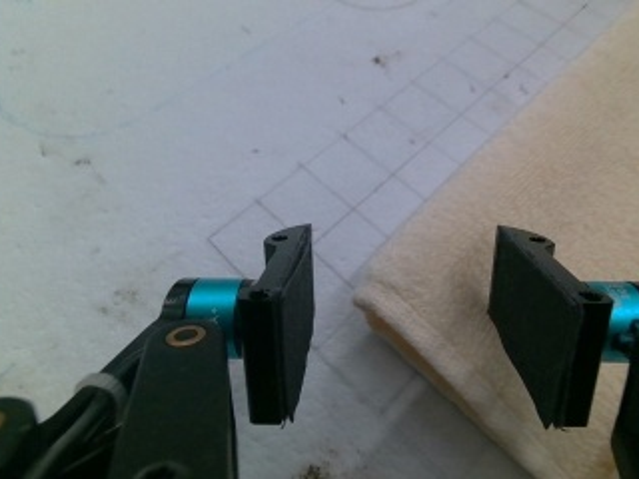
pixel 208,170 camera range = 148 millimeters
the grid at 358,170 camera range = 147 millimeters
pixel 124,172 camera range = 149 millimeters
